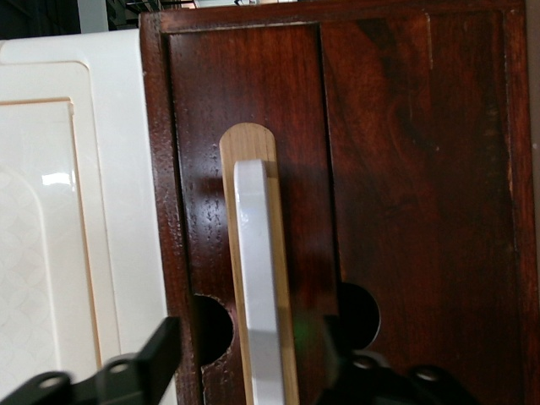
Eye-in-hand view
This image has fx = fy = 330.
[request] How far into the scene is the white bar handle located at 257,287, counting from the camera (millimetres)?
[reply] The camera is 146mm from the white bar handle located at 257,287.
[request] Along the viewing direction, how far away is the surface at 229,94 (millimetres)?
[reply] I'd say 172mm.
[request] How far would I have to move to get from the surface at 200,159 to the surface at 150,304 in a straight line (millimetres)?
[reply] It comes to 85mm.
